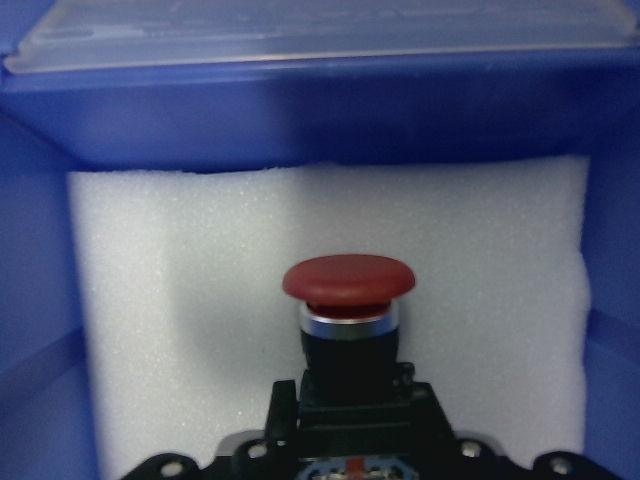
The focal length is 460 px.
What's the distance from my viewpoint to the spot at pixel (157, 437)?
[A] 9in
[B] 7in
Answer: B
What's the distance from my viewpoint to the spot at pixel (547, 47)?
[A] 3in
[B] 4in
[C] 10in
[D] 7in
Answer: B
What's the distance from my viewpoint to the spot at pixel (530, 261)?
[A] 2in
[B] 3in
[C] 6in
Answer: C
What's the distance from my viewpoint to the spot at pixel (423, 157)?
[A] 4in
[B] 3in
[C] 6in
[D] 2in
Answer: C
What's the distance from my viewpoint to the spot at pixel (248, 390)?
[A] 6in
[B] 12in
Answer: A
What's the distance from my viewpoint to the spot at pixel (204, 461)?
[A] 7in
[B] 4in
[C] 10in
[D] 16in
Answer: A
Give me the depth of the spot at pixel (221, 292).
[A] 3in
[B] 6in
Answer: B
